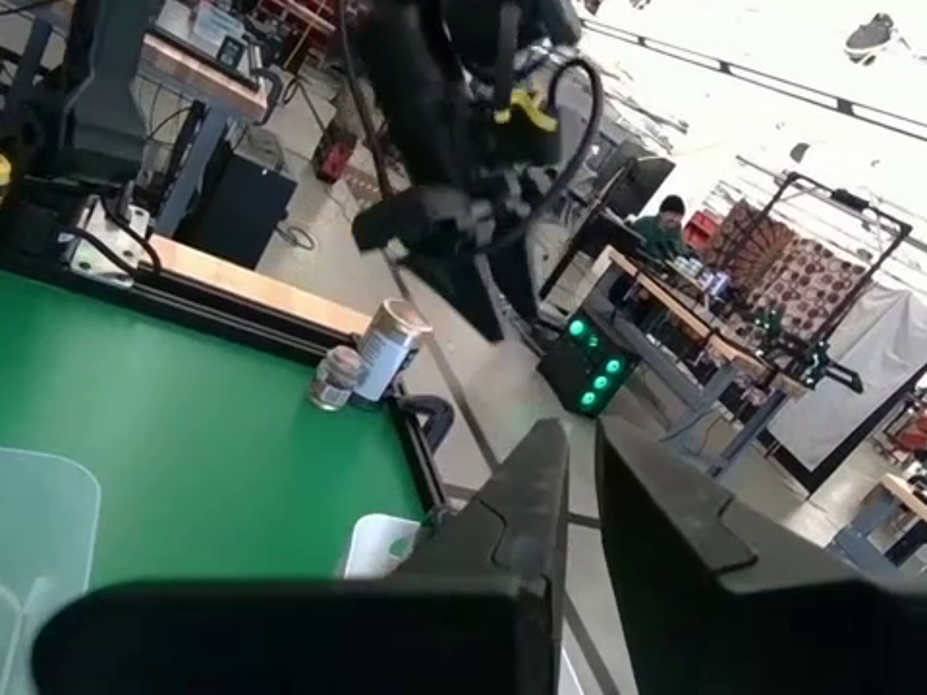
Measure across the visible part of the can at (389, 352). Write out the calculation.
True span ≈ 5.2 cm
Edge pixels: (364, 336), (406, 364)
Apparent span = √((406 - 364)² + (364 - 336)²) = 50 px
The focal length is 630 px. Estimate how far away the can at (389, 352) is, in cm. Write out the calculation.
Distance = focal length · true span / apparent span = 630 · 5.2 / 50 = 65.5 cm
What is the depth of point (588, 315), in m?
3.93
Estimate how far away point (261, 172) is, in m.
2.20
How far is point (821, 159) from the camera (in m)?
4.59
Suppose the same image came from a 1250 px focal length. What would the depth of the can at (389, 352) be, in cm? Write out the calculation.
Distance = focal length · true span / apparent span = 1250 · 5.2 / 50 = 130.0 cm
